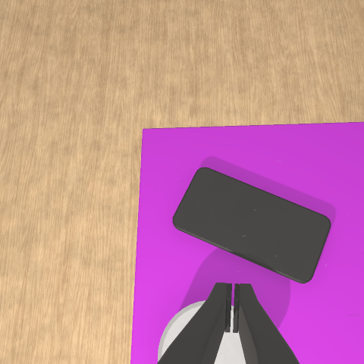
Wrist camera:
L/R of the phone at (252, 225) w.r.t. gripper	right
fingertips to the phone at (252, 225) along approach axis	238 millimetres
